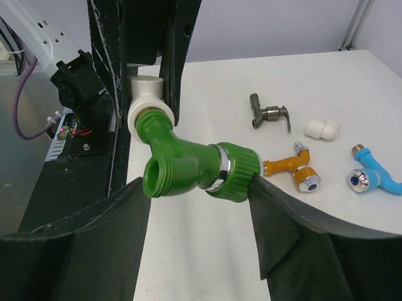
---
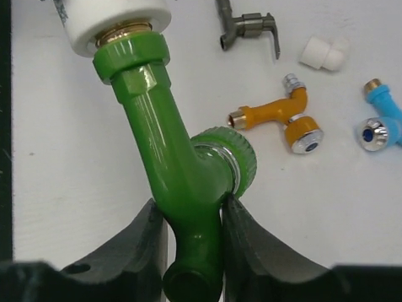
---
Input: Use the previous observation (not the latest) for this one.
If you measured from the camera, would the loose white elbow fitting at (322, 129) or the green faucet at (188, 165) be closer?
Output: the green faucet
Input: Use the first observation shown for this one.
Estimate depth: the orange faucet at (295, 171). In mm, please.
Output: approx. 418 millimetres
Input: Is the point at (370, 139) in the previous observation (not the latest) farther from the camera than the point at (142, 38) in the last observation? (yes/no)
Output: yes
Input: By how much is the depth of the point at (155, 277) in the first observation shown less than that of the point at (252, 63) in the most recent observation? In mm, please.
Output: 102 millimetres
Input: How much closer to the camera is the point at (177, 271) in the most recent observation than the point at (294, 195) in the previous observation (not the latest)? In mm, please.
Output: 305 millimetres
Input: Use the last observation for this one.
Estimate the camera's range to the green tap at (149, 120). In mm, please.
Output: approx. 112 millimetres
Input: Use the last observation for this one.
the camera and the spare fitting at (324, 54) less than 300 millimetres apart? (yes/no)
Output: no
